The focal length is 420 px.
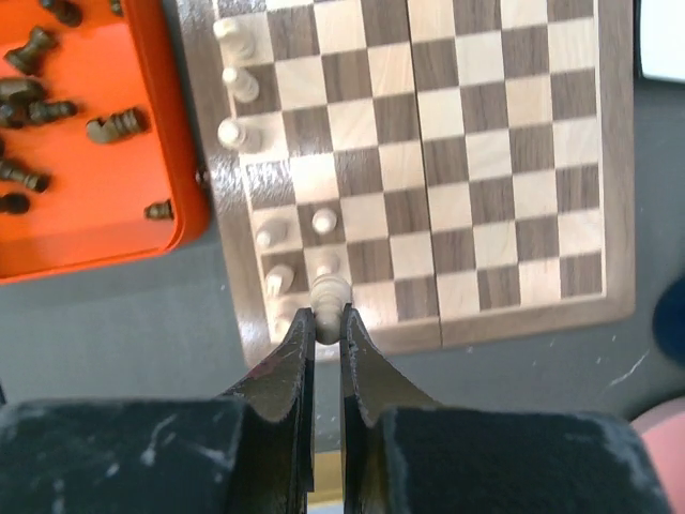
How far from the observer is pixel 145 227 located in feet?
1.006

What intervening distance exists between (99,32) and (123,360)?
0.238m

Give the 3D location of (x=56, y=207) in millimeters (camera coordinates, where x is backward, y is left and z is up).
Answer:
(-304, 209, 39)

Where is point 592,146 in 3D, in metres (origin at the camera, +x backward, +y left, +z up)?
(-0.279, -0.168, 0.077)

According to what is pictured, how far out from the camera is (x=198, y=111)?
27.2cm

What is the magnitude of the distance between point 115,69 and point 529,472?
0.340 meters

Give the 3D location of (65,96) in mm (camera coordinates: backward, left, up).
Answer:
(-289, 193, 114)

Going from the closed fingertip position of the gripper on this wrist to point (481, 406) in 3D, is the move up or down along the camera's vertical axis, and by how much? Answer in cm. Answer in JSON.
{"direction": "down", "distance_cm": 9.8}

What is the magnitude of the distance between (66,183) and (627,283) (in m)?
0.410

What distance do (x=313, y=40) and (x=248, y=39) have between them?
4.0 cm

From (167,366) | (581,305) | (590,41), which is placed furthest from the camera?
(167,366)

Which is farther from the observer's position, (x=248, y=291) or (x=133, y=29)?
(x=248, y=291)

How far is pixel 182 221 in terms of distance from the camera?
0.259 meters

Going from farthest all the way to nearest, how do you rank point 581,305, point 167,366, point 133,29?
point 167,366, point 581,305, point 133,29

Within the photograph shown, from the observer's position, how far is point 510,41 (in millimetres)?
266

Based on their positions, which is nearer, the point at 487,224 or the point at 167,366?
the point at 487,224

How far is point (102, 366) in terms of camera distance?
0.329 metres

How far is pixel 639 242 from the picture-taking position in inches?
12.44

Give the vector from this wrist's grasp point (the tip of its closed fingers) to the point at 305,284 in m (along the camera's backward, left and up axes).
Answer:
(-0.144, 0.022, 0.004)

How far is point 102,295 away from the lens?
0.319 m

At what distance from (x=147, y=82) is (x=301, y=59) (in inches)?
3.70

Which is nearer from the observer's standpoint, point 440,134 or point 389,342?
point 440,134

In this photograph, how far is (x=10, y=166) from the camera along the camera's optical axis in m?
0.287

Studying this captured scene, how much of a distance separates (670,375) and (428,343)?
21.0cm

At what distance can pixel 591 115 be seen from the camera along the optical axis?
10.84 inches

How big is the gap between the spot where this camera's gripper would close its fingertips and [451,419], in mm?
116

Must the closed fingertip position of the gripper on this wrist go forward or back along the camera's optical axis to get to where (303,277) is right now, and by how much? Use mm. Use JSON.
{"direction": "forward", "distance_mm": 143}
